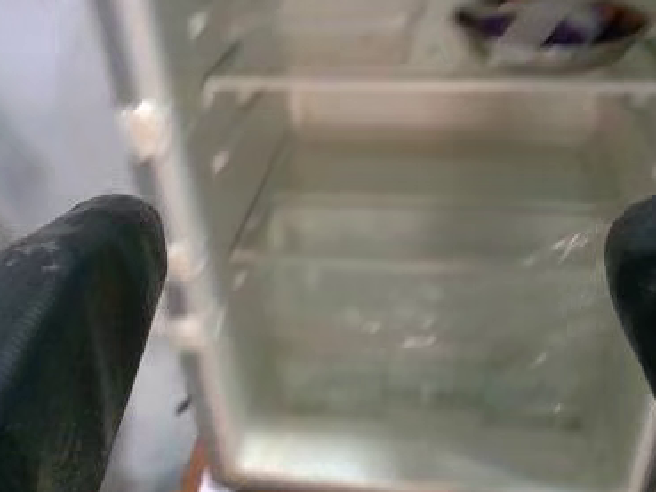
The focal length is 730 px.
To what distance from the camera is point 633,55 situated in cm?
54.2

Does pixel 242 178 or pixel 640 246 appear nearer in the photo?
pixel 640 246

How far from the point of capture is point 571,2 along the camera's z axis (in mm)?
574

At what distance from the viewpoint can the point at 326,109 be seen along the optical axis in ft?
2.828

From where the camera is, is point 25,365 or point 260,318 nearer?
point 25,365

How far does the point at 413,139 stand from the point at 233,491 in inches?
17.32

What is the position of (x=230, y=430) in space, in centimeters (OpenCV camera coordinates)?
(-9.6, 18.0, 73.2)

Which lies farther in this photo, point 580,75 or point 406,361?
point 406,361

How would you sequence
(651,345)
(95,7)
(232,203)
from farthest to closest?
(232,203) > (95,7) > (651,345)

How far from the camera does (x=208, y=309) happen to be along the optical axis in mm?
641

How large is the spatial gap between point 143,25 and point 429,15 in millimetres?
233

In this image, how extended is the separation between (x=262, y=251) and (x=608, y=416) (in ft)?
1.232

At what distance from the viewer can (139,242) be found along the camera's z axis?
0.308 ft

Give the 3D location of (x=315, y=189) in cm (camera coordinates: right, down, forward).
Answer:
(-1.4, -6.4, 80.6)

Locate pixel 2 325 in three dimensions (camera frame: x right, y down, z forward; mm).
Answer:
(-29, 7, 66)

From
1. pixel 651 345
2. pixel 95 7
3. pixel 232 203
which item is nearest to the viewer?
pixel 651 345

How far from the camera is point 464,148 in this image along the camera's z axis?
849 millimetres

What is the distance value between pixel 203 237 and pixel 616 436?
433mm

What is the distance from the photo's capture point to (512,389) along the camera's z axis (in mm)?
748

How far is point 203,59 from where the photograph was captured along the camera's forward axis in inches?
22.70

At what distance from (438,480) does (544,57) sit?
1.405ft

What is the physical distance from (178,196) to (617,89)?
33.8 cm

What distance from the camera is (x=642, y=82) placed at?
0.519m
